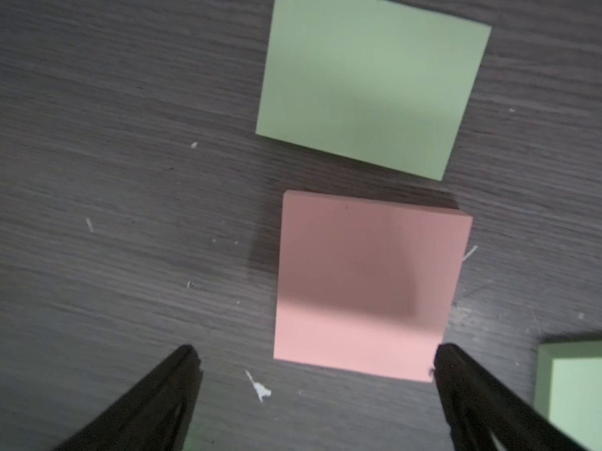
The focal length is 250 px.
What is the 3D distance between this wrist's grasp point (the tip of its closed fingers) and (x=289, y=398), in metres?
0.061

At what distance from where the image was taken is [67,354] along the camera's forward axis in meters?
0.150

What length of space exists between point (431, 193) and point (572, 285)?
7.4 cm

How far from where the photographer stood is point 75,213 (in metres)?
0.125

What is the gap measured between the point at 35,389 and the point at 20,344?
0.097 feet

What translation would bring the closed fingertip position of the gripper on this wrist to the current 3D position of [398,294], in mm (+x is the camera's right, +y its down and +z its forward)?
(35, -21, 5)

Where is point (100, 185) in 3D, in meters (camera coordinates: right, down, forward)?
(-0.092, -0.018, 0.120)

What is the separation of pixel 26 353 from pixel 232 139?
17.0 centimetres

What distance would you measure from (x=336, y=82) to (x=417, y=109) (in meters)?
0.031

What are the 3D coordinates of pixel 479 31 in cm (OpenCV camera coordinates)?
(6.1, -6.2, 8.1)

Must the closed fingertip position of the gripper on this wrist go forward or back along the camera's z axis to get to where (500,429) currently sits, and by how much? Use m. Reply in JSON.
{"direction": "back", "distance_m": 0.032}

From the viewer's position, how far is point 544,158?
0.095m

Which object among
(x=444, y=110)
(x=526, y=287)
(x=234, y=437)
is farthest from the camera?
(x=234, y=437)

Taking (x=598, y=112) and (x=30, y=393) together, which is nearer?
(x=598, y=112)

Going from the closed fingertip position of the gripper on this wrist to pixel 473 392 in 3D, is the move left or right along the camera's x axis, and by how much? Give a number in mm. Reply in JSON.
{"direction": "right", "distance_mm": 47}

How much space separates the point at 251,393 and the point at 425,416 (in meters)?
0.094

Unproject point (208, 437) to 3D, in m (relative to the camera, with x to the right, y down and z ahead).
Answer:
(-0.054, 0.117, 0.155)

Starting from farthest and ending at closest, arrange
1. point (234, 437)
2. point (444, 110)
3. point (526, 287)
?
point (234, 437), point (526, 287), point (444, 110)

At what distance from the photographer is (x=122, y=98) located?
0.108 meters

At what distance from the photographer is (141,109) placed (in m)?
0.109

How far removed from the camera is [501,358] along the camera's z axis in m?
0.120

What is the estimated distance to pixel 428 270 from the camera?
0.097 meters

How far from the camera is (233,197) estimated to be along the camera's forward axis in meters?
0.114

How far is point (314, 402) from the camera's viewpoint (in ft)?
0.457

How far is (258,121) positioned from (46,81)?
0.313ft

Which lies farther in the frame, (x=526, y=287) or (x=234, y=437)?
(x=234, y=437)
